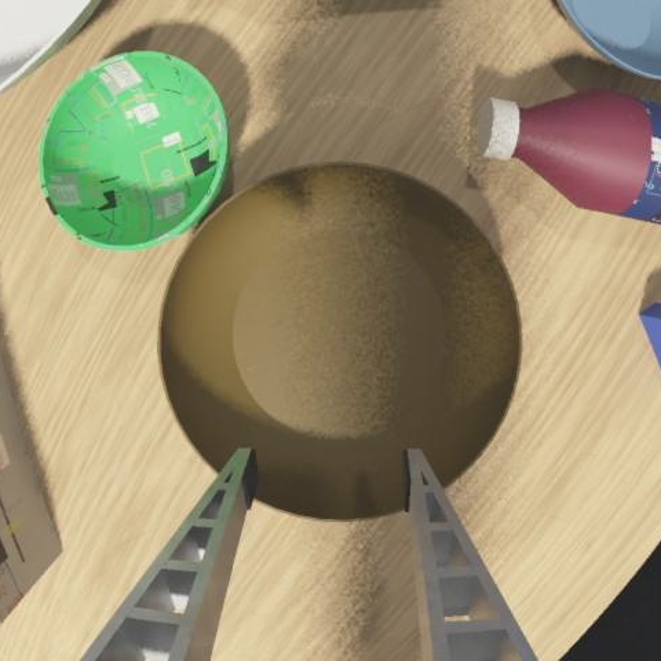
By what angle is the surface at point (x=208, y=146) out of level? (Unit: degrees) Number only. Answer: 44
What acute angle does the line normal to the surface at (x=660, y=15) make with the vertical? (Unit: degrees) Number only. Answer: 42
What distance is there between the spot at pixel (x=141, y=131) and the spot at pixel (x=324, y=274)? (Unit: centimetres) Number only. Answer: 13.1
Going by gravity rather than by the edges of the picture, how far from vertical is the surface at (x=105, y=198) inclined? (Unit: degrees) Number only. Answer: 46
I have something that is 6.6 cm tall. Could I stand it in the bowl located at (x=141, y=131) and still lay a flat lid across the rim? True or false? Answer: False
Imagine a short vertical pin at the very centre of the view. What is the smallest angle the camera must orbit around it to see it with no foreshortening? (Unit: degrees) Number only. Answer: 82
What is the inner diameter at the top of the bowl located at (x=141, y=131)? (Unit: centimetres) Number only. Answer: 9.4
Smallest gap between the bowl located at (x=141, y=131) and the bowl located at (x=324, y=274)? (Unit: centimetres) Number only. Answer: 0.5
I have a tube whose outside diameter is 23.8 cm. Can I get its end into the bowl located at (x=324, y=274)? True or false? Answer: False
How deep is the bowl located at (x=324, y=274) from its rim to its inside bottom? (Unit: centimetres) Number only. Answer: 4.2
